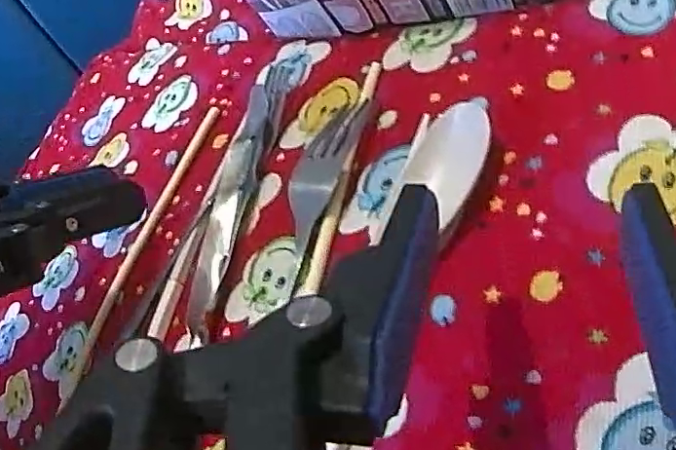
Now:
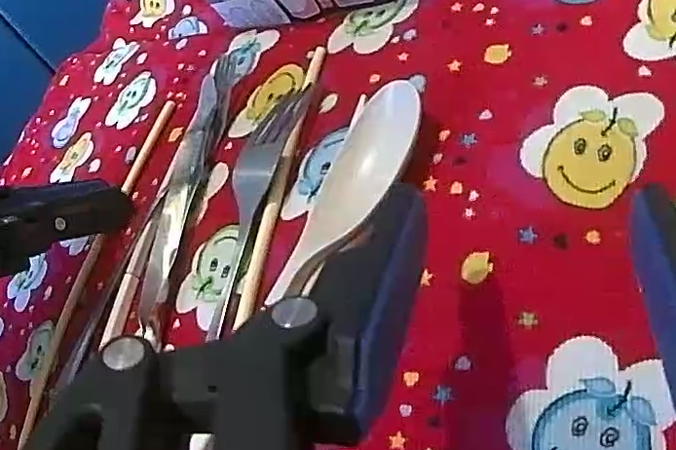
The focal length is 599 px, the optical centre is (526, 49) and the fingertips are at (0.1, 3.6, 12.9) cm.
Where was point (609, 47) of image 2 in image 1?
[670, 79]
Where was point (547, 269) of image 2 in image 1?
[615, 289]
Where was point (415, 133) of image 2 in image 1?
[485, 155]
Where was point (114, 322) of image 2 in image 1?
[157, 327]
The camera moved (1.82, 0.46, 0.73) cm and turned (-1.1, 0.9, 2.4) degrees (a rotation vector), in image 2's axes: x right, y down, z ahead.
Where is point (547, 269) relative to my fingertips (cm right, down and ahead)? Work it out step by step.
Same point in image 1: (615, 289)
Lens distortion: too large to triangulate
Estimated depth ≈ 13.9 cm
Right of the camera ≈ 0.5 cm
Down from the camera ≈ 5.4 cm
Offset = (right, down, depth) − fingertips = (0.5, 5.4, 13.9) − (0.1, 3.6, 12.9) = (0.4, 1.8, 1.0) cm
Between the fingers? no
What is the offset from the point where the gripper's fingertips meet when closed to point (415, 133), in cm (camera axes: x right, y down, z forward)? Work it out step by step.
Same point in image 1: (485, 155)
Lens distortion: small
Without the rotation = (485, 155) rotated by (1.1, -0.9, -2.4) degrees = (480, 145)
Shift in x = 480 − 415 = 65 px
Pixels from centre = 480 − 526 = -46 px
Depth = (focal length × move right − pixels from centre × move ahead) ÷ shift = (599 × 1.82 − (-46) × 0.73) ÷ 65 = (1090.18 − (-33.58)) ÷ 65 = 1123.76 ÷ 65 = 17.3 cm
Right of the camera = (x − centre x) × depth ÷ focal length = (415 − 526) × 17.3 ÷ 599 = -3.2 cm
Down from the camera = (y − centre y) × depth ÷ focal length = (133 − 49) × 17.3 ÷ 599 = 2.4 cm
Offset = (right, down, depth) − fingertips = (-3.2, 2.4, 17.3) − (0.1, 3.6, 12.9) = (-3.3, -1.2, 4.4) cm
Between the fingers? no
